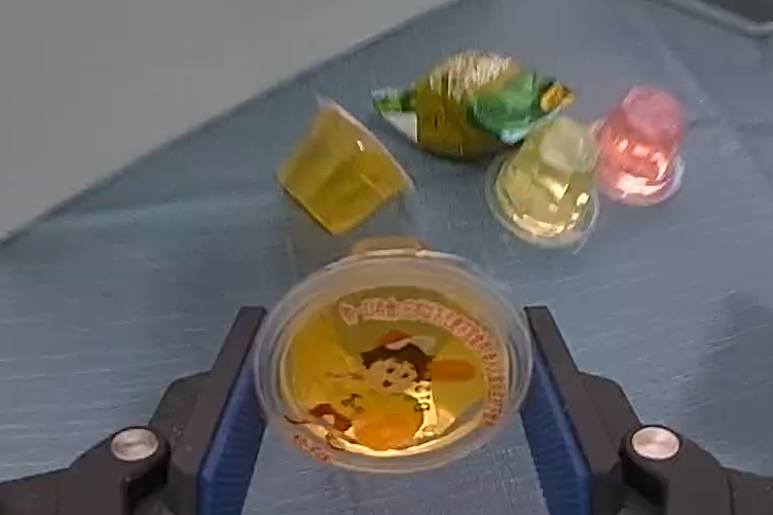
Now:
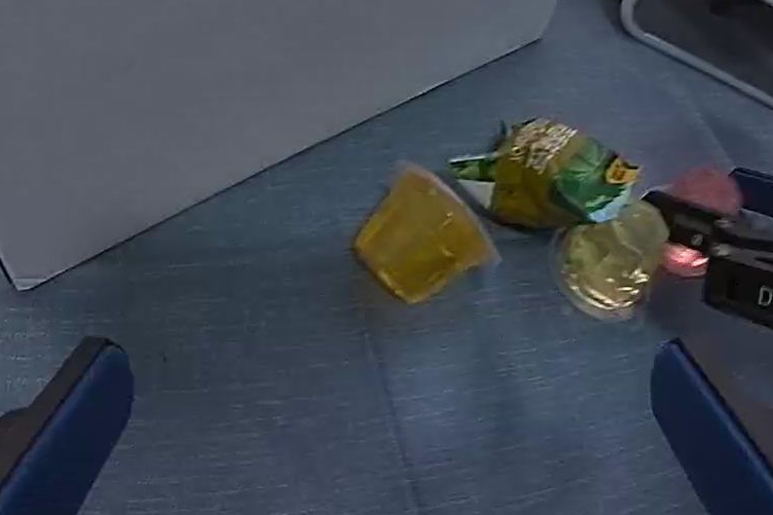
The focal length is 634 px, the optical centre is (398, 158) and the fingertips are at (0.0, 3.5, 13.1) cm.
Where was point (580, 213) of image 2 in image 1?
[497, 135]
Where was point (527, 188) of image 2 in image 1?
[450, 117]
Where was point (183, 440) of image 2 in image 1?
[120, 367]
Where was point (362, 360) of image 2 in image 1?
[288, 289]
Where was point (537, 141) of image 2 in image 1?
[462, 71]
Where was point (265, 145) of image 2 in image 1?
[208, 95]
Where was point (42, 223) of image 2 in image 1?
[4, 179]
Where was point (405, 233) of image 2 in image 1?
[326, 167]
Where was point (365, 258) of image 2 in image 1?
[294, 194]
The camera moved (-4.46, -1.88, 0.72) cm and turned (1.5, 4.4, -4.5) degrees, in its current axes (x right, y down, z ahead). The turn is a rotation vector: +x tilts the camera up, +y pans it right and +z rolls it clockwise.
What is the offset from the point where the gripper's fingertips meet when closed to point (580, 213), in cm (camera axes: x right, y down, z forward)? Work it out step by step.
Same point in image 1: (497, 135)
Lens distortion: small
With the camera's turn undone = (497, 135) rotated by (-1.5, -4.4, 4.5) degrees = (448, 158)
Parallax in x = 448 - 580 = -132 px
Pixels from centre = 448 - 398 = 50 px
Depth = (focal length · move right - pixels from centre · move ahead) / parallax = (634 · (-4.46) - 50 · 0.72) / (-132) = (-2827.64 - 36) / (-132) = -2863.64 / (-132) = 21.7 cm
Right of the camera ≈ 6.4 cm
Down from the camera ≈ 1.9 cm
From the fingertips = (right, down, depth) - fingertips = (6.4, 1.9, 21.7) - (0.0, 3.5, 13.1) = (6.4, -1.6, 8.6) cm
Between the fingers? no
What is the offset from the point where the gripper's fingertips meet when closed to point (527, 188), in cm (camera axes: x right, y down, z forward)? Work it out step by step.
Same point in image 1: (450, 117)
Lens distortion: small
With the camera's turn undone = (450, 117) rotated by (-1.5, -4.4, 4.5) degrees = (404, 136)
Parallax in x = 404 - 527 = -123 px
Pixels from centre = 404 - 398 = 6 px
Depth = (focal length · move right - pixels from centre · move ahead) / parallax = (634 · (-4.46) - 6 · 0.72) / (-123) = (-2827.64 - 4.32) / (-123) = -2831.96 / (-123) = 23.0 cm
Right of the camera = (x - centre x) · depth / focal length = (527 - 398) · 23.0 / 634 = 4.7 cm
Down from the camera = (y - centre y) · depth / focal length = (188 - 158) · 23.0 / 634 = 1.1 cm
From the fingertips = (right, down, depth) - fingertips = (4.7, 1.1, 23.0) - (0.0, 3.5, 13.1) = (4.7, -2.4, 9.9) cm
Between the fingers? no
